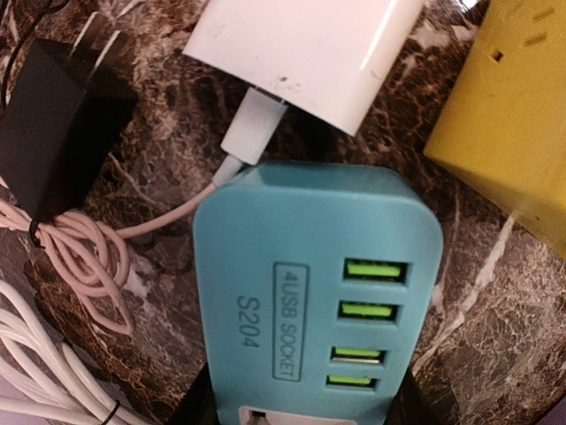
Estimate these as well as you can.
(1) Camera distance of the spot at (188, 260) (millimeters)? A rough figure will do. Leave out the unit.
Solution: 99
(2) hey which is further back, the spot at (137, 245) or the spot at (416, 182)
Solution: spot at (137, 245)
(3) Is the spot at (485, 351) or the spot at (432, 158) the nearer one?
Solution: spot at (432, 158)
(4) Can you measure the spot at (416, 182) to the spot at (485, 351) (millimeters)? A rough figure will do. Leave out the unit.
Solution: 77
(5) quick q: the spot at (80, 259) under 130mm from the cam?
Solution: yep
